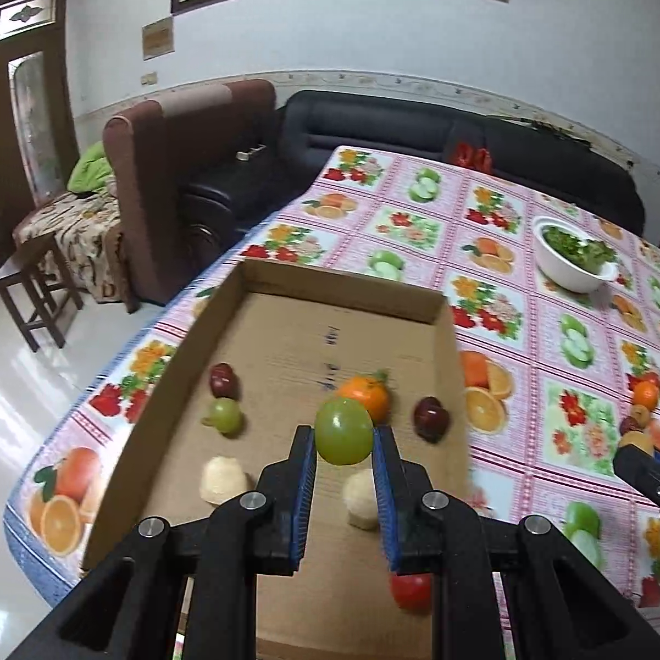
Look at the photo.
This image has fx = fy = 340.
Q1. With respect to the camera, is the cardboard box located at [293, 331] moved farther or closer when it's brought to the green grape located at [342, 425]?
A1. closer

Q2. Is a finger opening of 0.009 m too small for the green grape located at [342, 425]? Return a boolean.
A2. True

